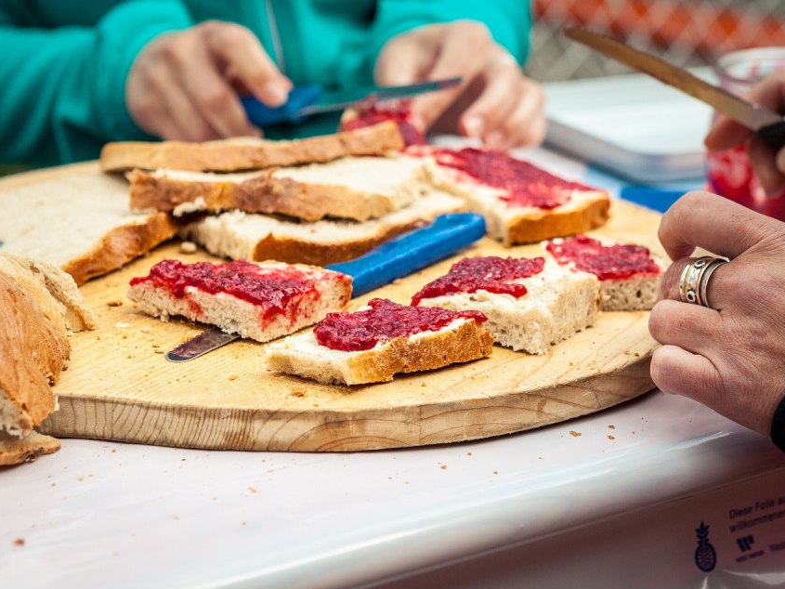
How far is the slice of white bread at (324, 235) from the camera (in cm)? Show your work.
Edge pixels: (186, 237), (466, 208)
Physical span ≈ 13.2 cm
Span in the image = √((466 - 186)² + (237 - 208)²) = 281 px
Focal length ≈ 1560 px
Depth = focal length · physical span / span in the image = 1560 · 13.2 / 281 = 73.3 cm
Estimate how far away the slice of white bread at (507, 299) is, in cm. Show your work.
Edge pixels: (411, 303), (600, 286)
Physical span ≈ 7.7 cm
Span in the image = √((600 - 411)² + (303 - 286)²) = 190 px
Depth = focal length · physical span / span in the image = 1560 · 7.7 / 190 = 63.2 cm
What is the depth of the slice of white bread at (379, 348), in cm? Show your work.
Edge pixels: (268, 368), (485, 316)
Physical span ≈ 8.7 cm
Span in the image = √((485 - 268)² + (368 - 316)²) = 223 px
Depth = focal length · physical span / span in the image = 1560 · 8.7 / 223 = 60.9 cm
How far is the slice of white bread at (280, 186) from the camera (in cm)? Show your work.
Edge pixels: (128, 192), (427, 181)
Physical span ≈ 14.2 cm
Span in the image = √((427 - 128)² + (192 - 181)²) = 299 px
Depth = focal length · physical span / span in the image = 1560 · 14.2 / 299 = 74.1 cm
